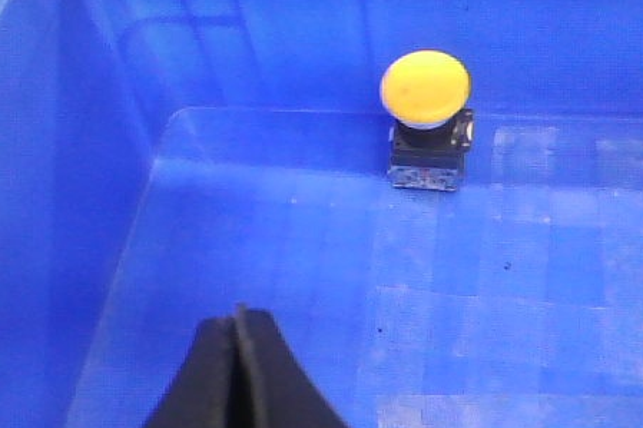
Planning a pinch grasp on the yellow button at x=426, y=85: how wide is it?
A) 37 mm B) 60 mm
A) 37 mm
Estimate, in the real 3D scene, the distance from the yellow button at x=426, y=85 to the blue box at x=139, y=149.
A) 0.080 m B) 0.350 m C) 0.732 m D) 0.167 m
D) 0.167 m
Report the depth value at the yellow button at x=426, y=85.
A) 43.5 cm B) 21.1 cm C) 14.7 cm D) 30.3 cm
D) 30.3 cm
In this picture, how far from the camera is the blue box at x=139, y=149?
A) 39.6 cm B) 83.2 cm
A) 39.6 cm
